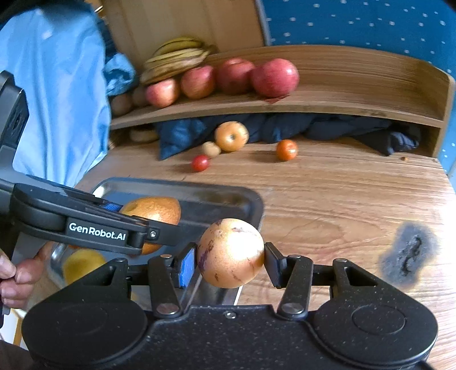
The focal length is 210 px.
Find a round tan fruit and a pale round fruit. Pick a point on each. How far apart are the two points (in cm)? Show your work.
Round tan fruit: at (231, 135), depth ≈ 30.5 cm
Pale round fruit: at (230, 251), depth ≈ 11.8 cm
Offset in the image plane ≈ 11.9 cm
Depth offset = 30.5 − 11.8 = 18.7 cm
Distance = √(offset in the image plane² + depth offset²) = √(11.9² + 18.7²) = 22.2 cm
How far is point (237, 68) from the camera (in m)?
0.289
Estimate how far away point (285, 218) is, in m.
0.220
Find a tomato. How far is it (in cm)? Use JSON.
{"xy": [287, 148], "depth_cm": 27.1}
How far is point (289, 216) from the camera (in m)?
0.220
